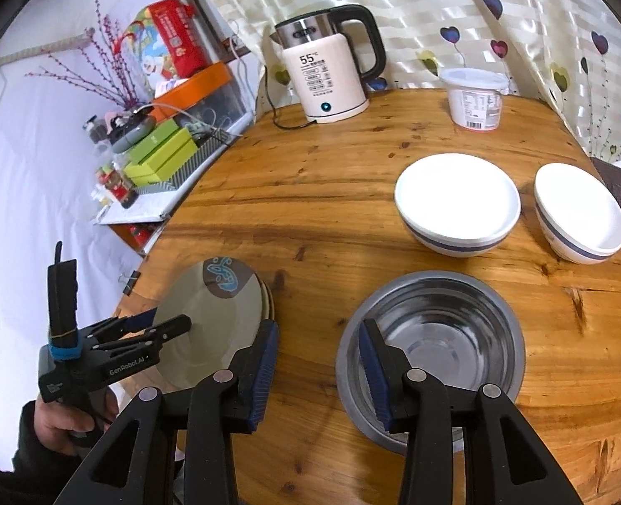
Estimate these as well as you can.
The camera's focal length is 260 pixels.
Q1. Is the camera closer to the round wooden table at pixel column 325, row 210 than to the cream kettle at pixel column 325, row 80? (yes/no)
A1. Yes

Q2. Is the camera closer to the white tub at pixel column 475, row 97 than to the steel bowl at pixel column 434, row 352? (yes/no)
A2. No

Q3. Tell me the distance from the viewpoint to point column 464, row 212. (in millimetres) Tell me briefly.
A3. The distance from the camera to point column 464, row 212 is 198 mm.

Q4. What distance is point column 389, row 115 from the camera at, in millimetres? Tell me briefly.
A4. Seen from the camera, point column 389, row 115 lies at a depth of 424 mm.

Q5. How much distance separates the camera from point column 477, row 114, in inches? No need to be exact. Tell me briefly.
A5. Looking through the camera, point column 477, row 114 is about 11 in away.

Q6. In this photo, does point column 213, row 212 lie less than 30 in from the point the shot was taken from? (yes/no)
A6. Yes

